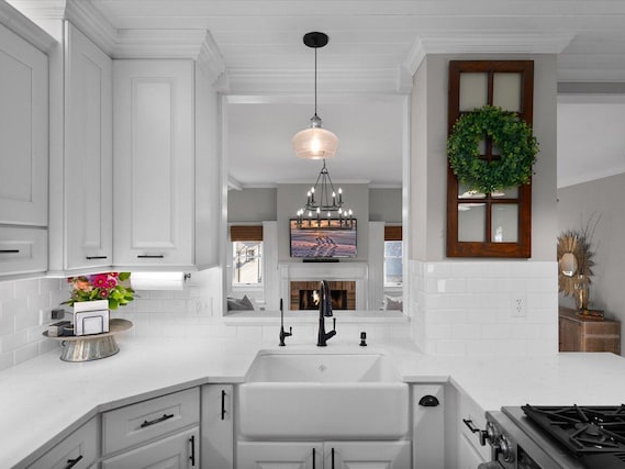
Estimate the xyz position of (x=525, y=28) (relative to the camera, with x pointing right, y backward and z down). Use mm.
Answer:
(1028, -1859, -995)

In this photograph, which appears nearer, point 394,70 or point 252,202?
point 394,70

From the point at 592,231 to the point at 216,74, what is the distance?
19.0 ft

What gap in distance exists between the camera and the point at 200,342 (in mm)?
2296

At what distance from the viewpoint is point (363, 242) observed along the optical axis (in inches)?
278

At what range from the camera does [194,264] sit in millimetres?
1966

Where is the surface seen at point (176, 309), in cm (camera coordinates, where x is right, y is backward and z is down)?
(-80, -234, 44)

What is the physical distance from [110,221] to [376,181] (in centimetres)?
560

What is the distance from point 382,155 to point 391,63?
275 cm

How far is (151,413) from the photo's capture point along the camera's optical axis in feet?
5.08

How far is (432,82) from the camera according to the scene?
2013mm

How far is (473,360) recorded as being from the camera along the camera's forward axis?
1.92 m

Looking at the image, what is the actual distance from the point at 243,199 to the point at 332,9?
5.75 metres

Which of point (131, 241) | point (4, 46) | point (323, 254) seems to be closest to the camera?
point (4, 46)

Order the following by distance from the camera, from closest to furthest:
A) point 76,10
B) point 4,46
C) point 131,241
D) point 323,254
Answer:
point 4,46
point 76,10
point 131,241
point 323,254

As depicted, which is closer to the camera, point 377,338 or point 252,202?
point 377,338

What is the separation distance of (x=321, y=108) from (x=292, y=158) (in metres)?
1.94

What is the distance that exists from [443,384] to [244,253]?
616 cm

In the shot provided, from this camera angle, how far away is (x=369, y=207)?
732 cm

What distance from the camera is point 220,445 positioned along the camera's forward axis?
66.6 inches

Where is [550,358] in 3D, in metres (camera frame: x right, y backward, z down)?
(1.20, -1.94, 0.63)

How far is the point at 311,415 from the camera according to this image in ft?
5.42
